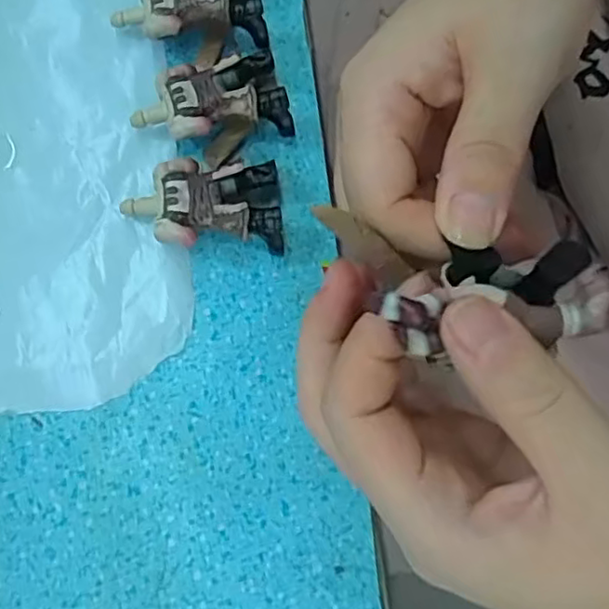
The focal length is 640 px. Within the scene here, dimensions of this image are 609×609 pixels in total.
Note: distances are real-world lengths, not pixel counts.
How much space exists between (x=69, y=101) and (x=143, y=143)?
0.116 ft

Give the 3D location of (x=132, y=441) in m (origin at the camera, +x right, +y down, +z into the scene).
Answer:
(-0.063, 0.048, 0.236)

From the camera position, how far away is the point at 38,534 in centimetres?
22.9

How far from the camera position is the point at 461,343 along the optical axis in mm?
166

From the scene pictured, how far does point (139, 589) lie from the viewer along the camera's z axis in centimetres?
23.3

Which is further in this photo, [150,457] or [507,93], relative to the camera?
[150,457]

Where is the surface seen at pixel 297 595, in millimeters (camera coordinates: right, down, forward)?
(-5, 99, 243)

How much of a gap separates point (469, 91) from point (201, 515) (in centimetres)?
16.8

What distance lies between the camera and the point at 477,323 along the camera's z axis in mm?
166

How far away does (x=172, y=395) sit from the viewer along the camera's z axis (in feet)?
0.792

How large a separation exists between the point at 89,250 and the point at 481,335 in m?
0.147

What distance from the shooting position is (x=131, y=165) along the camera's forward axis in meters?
0.246

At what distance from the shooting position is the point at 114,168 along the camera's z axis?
24.4 cm

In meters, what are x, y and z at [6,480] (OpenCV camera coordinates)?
(-0.107, 0.062, 0.229)

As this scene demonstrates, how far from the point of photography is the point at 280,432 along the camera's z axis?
24.7cm

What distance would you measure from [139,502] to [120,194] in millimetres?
114

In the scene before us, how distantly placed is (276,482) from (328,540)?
0.088 ft

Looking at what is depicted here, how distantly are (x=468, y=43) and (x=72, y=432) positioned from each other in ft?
0.604

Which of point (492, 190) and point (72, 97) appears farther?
point (72, 97)

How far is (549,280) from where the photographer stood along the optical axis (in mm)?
185

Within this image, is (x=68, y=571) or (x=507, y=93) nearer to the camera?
(x=507, y=93)
